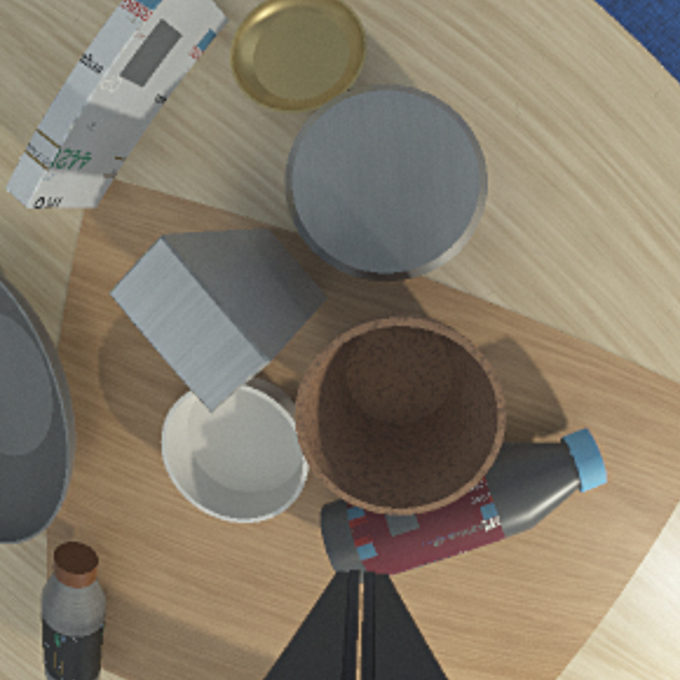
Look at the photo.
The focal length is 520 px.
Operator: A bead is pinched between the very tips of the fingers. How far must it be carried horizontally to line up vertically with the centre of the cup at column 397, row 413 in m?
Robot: 0.01
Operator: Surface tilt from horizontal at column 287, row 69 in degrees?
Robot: 0
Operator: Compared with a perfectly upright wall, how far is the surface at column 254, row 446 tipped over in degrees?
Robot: 90
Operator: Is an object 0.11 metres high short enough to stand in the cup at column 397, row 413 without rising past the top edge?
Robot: no
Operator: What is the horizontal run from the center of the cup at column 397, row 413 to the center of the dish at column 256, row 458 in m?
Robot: 0.09
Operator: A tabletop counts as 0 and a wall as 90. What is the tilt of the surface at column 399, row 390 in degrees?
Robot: 0
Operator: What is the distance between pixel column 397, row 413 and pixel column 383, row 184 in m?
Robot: 0.12
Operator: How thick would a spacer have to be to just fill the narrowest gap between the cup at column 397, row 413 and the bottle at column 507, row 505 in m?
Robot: 0.01
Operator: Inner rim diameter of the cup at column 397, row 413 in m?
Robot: 0.07
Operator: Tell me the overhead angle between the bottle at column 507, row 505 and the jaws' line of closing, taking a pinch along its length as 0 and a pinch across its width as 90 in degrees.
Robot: 24
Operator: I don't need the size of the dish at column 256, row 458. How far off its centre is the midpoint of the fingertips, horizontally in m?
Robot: 0.08
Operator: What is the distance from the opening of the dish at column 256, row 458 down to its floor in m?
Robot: 0.02
